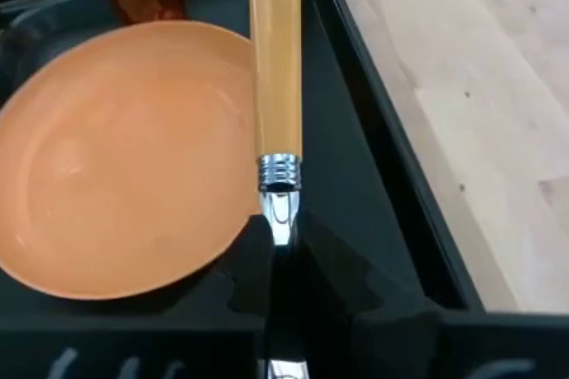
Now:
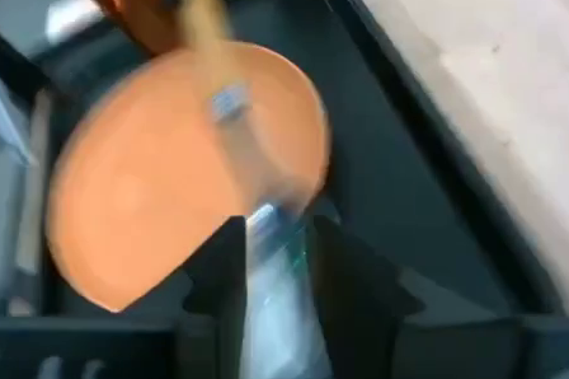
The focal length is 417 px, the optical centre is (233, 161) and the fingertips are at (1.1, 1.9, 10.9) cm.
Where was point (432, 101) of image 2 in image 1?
[405, 133]
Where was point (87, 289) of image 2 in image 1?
[4, 259]
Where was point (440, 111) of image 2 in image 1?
[410, 145]
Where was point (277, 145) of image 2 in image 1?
[237, 144]
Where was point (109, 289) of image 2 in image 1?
[31, 263]
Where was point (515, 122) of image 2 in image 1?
[475, 169]
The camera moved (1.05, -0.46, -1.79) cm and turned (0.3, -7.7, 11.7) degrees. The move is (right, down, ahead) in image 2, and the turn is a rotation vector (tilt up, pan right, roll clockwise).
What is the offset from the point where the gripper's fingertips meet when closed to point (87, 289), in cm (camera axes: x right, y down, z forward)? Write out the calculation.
Same point in image 1: (4, 259)
Lens distortion: small
Corrected for the turn = (4, 259) rotated by (-0.3, 7.7, -11.7) degrees = (95, 292)
Shift in x = 95 - 87 = 8 px, too small to triangulate
Depth by eye ~ 30.6 cm
Right of the camera = (x - centre x) * depth / focal length = (87 - 233) * 30.6 / 417 = -10.7 cm
Down from the camera = (y - centre y) * depth / focal length = (289 - 161) * 30.6 / 417 = 9.4 cm
Offset = (right, down, depth) - fingertips = (-10.7, 9.4, 30.6) - (1.1, 1.9, 10.9) = (-11.8, 7.5, 19.7) cm
Between the fingers? no
